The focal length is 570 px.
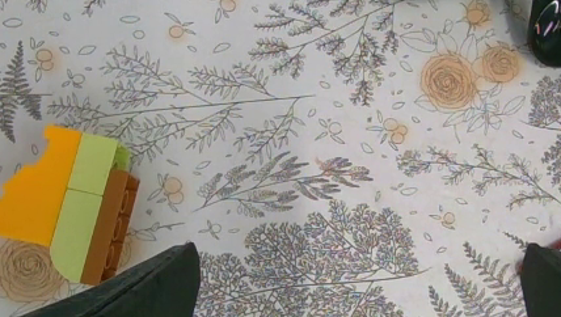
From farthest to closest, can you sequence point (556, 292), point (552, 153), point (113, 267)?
point (552, 153) → point (113, 267) → point (556, 292)

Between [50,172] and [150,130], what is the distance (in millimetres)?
62

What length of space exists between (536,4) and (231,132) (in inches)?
8.33

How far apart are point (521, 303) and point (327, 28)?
0.222 metres

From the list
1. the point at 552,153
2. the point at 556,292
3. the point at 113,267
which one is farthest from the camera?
the point at 552,153

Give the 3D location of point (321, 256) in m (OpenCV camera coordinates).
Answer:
(0.026, 0.061, 0.348)

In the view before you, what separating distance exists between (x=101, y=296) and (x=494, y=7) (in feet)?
1.166

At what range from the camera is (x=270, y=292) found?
0.344m

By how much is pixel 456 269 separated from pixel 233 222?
144 millimetres

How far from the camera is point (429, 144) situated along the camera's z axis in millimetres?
363

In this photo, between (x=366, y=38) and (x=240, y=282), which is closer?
(x=240, y=282)

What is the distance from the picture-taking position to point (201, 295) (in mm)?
343

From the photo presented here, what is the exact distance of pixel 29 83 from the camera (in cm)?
36.4

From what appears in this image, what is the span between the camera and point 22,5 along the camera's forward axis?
373 millimetres

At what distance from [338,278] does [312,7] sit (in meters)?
0.177

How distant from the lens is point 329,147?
36.1 centimetres

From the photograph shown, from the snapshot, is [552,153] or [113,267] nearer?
[113,267]

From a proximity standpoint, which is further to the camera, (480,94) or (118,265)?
(480,94)

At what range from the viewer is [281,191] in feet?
1.166

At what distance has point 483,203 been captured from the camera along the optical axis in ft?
1.171

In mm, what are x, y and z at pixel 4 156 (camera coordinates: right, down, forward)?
(-158, 0, 356)

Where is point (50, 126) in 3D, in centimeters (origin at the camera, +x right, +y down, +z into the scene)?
(-12.2, -1.7, 32.8)

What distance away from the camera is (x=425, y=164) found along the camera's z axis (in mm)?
361
